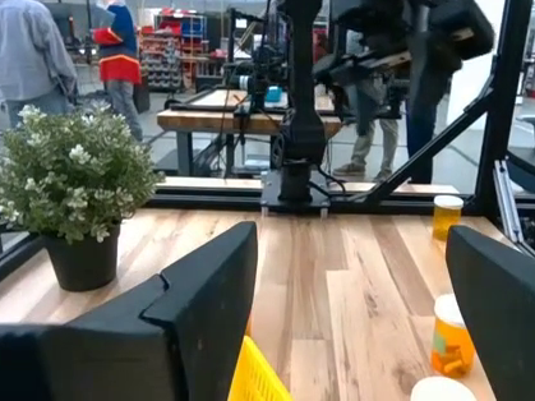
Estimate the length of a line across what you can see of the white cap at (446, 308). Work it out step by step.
True size ≈ 2.8 cm
Edges: (442, 295), (452, 324)
Apparent size = √((452 - 442)² + (324 - 295)²) = 31 px
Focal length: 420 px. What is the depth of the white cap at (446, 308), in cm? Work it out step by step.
Depth = focal length · true size / apparent size = 420 · 2.8 / 31 = 37.9 cm
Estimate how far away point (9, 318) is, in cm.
43.3
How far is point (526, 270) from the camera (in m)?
0.079
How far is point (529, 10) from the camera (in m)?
0.665
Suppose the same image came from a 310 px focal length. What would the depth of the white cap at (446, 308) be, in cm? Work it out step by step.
Depth = focal length · true size / apparent size = 310 · 2.8 / 31 = 28.0 cm
